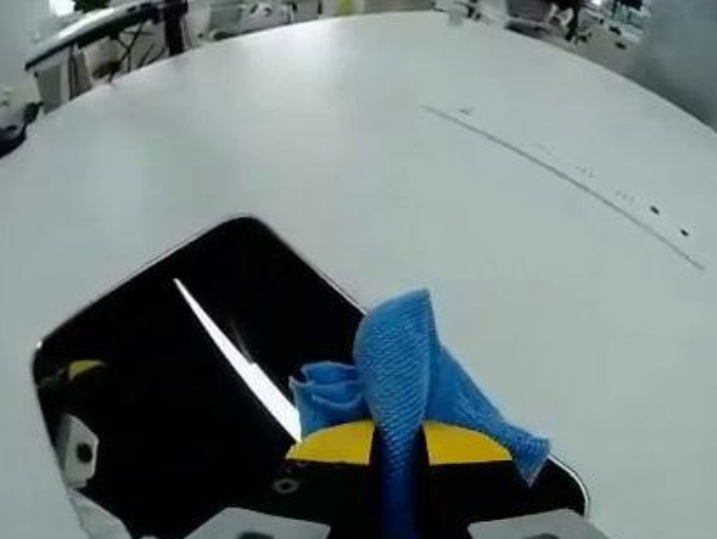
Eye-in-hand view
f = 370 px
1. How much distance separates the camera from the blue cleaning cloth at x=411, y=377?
11.5 centimeters.
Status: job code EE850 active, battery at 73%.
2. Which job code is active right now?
The active job code is EE850.
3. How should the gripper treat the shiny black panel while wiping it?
Press gently and wipe with smooth strokes, keeping the hard jaws off the glossy surface so it doesn't get scratched.
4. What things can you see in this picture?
A blue cloth held in a black and yellow gripper, a glossy black panel, a large white tabletop and some blurry equipment in the background.
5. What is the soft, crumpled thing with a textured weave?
A blue cloth
